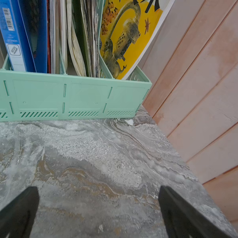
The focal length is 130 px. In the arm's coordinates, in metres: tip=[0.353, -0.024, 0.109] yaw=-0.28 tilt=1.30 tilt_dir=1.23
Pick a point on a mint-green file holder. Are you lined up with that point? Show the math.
Mint-green file holder: at (40, 98)
Where the gripper would land if it went straight down: (83, 225)
Error right in the image ≈ -0.090 m
Error up in the image ≈ 0.140 m
Image right, in the arm's axes = (cos(yaw), sin(yaw)) = (cos(-0.28), sin(-0.28)) = (0.961, -0.276)
Image up, in the arm's axes = (-sin(yaw), cos(yaw)) = (0.276, 0.961)
Move = error right · image right + error up · image up = -0.090 · (0.961, -0.276) + 0.140 · (0.276, 0.961) = (-0.048, 0.159) m
Target = tip + move = (0.353, -0.024) + (-0.048, 0.159) = (0.305, 0.135) m
Length of the move = √((-0.048)² + 0.159²) = 0.166 m
Lined up (within 0.02 m)? 0.166 ≥ 0.02, so no
